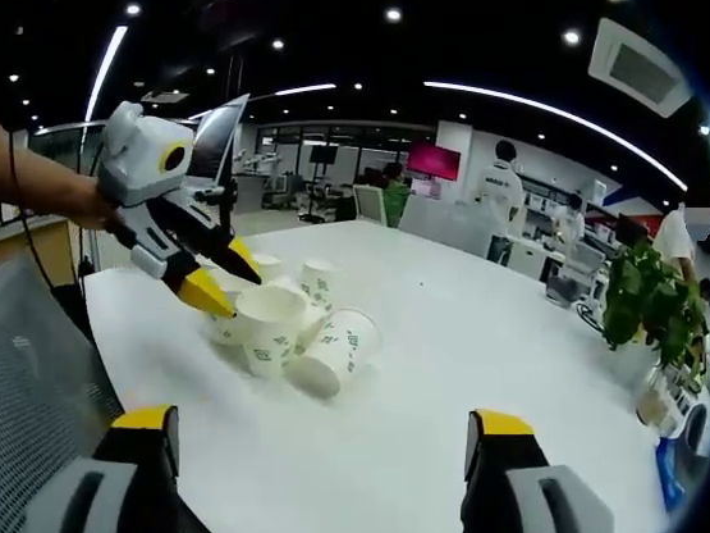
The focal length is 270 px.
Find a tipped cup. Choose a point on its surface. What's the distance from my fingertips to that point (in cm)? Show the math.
Where the fingertips would meet: pixel (343, 391), depth: about 12.8 cm
Tipped cup: pixel (339, 351), depth: about 26.0 cm
Ahead = object depth - fingertip depth = 26.0 - 12.8 = 13.2 cm
Right of the fingertips: about 0.7 cm
Down from the fingertips: about 1.4 cm
Total distance = sqrt(ahead^2 + right^2 + down^2) = sqrt(13.2^2 + 0.7^2 + 1.4^2) = 13.3 cm
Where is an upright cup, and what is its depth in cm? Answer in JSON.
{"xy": [271, 324], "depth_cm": 24.7}
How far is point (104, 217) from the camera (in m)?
0.18
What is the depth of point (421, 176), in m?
3.14
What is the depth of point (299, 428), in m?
0.23
